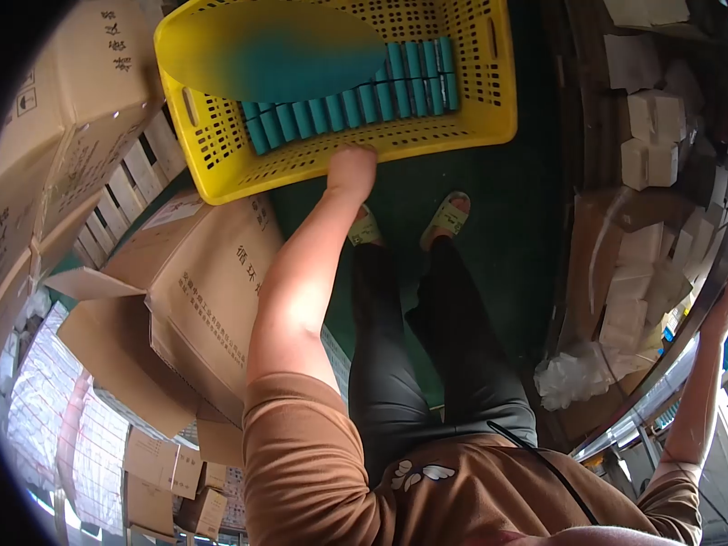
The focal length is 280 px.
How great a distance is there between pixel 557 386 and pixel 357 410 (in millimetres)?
1061

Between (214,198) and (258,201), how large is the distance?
0.950 ft

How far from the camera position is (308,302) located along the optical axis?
11.06 inches

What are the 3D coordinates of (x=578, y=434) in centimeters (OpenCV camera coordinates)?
(113.6, 88.9, 99.1)

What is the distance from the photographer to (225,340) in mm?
497

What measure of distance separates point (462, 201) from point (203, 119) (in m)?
0.765

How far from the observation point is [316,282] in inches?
11.68

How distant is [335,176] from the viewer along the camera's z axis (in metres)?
0.389

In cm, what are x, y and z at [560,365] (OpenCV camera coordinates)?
(85.8, 41.5, 96.8)

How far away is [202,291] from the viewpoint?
0.455 metres

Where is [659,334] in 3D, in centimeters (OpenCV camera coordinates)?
(92.8, 19.1, 49.1)

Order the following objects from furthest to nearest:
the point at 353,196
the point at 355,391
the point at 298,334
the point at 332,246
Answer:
the point at 355,391, the point at 353,196, the point at 332,246, the point at 298,334

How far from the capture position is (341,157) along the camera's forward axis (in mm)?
391

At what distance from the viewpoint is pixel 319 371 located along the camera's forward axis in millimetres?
229

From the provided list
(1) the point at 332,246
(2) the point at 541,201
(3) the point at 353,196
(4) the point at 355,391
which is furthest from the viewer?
(2) the point at 541,201

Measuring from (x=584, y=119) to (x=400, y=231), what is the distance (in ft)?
2.156

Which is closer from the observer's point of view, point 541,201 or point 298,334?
point 298,334

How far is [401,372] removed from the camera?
51.8 cm

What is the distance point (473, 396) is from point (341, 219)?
1.312 feet

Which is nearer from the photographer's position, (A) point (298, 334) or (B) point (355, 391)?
(A) point (298, 334)

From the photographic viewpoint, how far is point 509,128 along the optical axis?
0.394 meters

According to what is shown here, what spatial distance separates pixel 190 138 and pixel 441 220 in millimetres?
748
